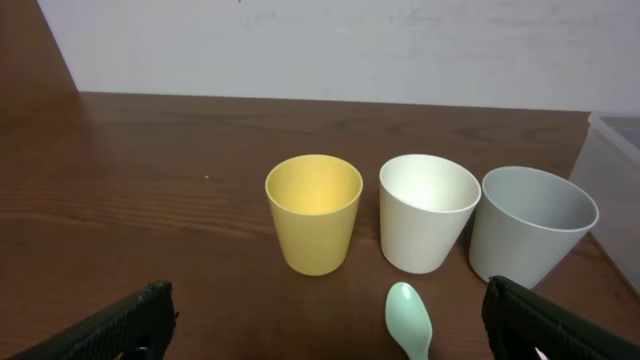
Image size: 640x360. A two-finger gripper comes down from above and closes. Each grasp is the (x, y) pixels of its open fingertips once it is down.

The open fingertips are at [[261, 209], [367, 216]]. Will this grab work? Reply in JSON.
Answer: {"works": true}

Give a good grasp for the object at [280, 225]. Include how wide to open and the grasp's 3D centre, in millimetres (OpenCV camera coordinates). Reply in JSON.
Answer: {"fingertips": [[266, 198], [367, 205]], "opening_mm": 86, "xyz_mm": [-5, 18, 273]}

